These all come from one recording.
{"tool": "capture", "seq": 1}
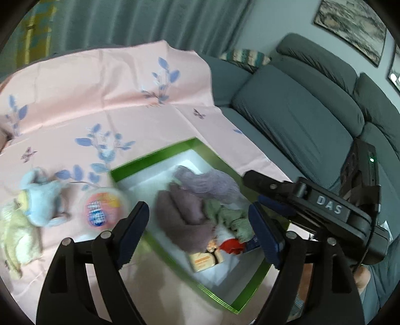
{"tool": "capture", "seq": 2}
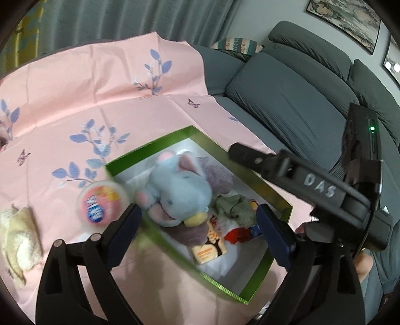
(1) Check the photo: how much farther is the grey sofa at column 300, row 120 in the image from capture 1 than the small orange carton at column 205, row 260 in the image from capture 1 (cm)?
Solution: Roughly 37.7 centimeters.
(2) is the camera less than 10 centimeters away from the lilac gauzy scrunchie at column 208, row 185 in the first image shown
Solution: No.
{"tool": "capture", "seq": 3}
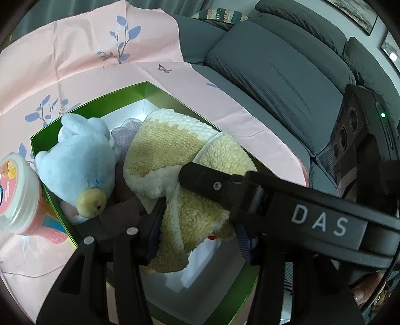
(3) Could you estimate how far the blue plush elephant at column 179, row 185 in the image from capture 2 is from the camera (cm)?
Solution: The blue plush elephant at column 179, row 185 in the image from capture 2 sits about 16.8 centimeters away.
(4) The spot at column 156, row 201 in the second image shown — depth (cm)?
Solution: Somewhere near 18.1 centimeters.
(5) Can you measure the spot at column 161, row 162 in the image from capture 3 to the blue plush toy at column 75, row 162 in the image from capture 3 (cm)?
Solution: Just about 6.4 centimeters.
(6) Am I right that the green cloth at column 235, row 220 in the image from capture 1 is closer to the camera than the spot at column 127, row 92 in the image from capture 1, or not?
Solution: Yes.
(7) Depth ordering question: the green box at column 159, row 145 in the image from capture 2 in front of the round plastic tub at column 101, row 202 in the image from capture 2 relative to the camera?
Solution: No.
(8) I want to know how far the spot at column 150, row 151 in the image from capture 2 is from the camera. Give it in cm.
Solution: The camera is 26.1 centimeters from the spot at column 150, row 151 in the image from capture 2.
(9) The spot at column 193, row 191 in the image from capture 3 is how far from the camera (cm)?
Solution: About 9.4 centimeters from the camera.
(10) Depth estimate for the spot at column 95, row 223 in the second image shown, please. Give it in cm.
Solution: About 11.3 centimeters from the camera.
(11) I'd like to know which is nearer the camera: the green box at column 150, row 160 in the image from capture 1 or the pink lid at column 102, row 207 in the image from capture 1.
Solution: The pink lid sits closer.
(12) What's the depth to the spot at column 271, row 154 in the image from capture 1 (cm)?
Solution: 58.4 centimeters or so.
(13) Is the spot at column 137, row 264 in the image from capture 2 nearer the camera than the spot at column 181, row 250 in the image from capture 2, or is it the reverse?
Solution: Looks like the spot at column 137, row 264 in the image from capture 2.
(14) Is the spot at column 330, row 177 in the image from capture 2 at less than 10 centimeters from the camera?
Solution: Yes.
